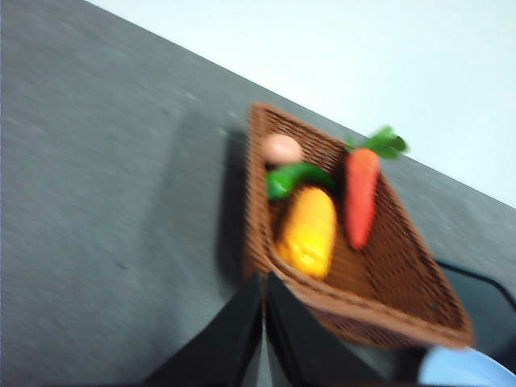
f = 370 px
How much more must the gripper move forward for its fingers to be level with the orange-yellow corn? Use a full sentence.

Along where the gripper points, the separation between its tips and the orange-yellow corn is 160 mm.

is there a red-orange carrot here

yep

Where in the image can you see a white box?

I'd need a view that shows the white box, and this one doesn't.

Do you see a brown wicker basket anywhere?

yep

